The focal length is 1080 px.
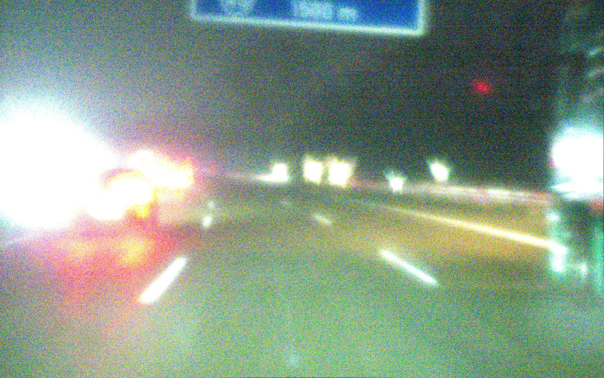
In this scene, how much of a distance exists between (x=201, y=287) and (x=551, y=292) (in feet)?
14.8

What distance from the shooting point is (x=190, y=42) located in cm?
2980

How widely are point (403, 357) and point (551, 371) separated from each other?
120cm

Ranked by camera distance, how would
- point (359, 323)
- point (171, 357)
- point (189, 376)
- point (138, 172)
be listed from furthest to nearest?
point (138, 172) > point (359, 323) > point (171, 357) > point (189, 376)

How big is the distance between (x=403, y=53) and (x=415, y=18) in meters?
1.03

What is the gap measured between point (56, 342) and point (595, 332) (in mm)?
4919

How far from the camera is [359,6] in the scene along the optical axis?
1177 inches

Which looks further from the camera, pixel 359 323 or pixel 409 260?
pixel 409 260

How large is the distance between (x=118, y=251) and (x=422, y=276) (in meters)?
9.95

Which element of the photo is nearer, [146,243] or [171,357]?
[171,357]

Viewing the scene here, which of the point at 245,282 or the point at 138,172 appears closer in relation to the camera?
the point at 245,282

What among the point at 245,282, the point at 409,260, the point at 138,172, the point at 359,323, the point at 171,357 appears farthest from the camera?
the point at 138,172

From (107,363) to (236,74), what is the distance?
862 inches

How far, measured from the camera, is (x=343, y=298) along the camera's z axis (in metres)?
13.0

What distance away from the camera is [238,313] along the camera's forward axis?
11697mm

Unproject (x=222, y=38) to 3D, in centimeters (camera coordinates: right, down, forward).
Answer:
(-214, -404, 2985)

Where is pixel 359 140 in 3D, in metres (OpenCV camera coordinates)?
(1.67, -1.24, 30.24)

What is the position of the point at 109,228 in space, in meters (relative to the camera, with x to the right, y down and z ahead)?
(-4.22, 0.96, 23.86)

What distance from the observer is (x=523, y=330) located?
10.4 metres

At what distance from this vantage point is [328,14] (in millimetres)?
29923

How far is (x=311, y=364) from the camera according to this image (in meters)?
8.50

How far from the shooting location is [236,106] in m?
30.1

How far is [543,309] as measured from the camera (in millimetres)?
11951
